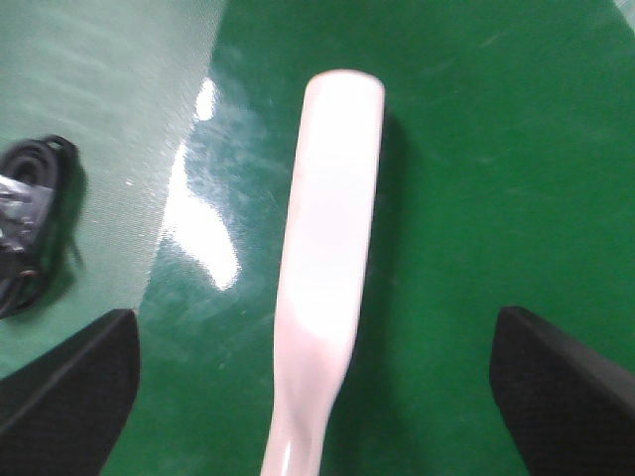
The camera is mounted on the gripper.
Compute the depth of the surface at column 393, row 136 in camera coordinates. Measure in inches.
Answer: I'd estimate 11.1 in.
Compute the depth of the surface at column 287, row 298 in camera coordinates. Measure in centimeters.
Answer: Roughly 21.7 cm.
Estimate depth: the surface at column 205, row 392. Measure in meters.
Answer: 0.270 m from the camera.
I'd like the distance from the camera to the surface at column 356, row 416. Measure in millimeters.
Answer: Approximately 265 mm.
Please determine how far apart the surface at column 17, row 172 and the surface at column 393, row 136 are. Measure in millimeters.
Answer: Around 209 mm, point to point.
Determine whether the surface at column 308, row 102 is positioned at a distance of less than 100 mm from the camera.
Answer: nope
